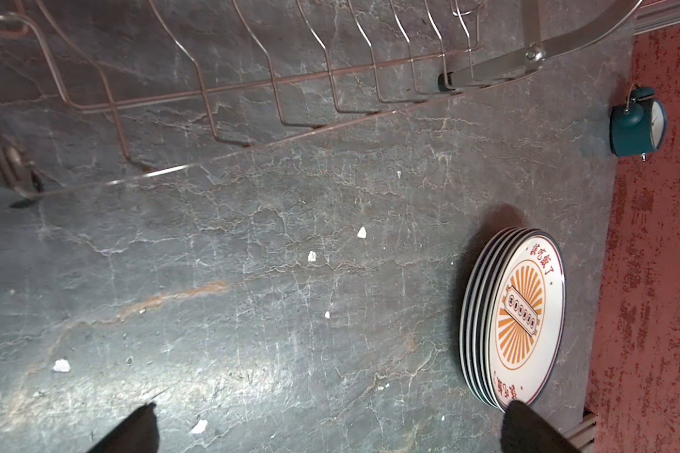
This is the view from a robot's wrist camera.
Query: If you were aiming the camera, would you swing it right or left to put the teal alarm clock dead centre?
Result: right
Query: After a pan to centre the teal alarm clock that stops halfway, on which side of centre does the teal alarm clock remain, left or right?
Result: right
